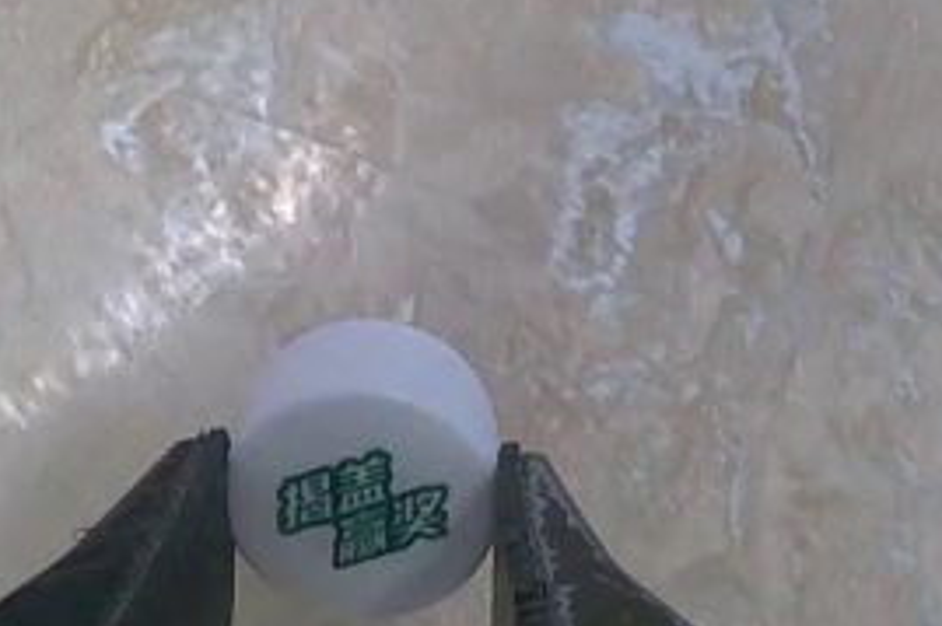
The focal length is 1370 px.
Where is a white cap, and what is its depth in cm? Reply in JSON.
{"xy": [362, 463], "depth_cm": 13.5}
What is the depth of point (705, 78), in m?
0.221
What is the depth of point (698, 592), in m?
0.208
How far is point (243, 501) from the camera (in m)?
0.138
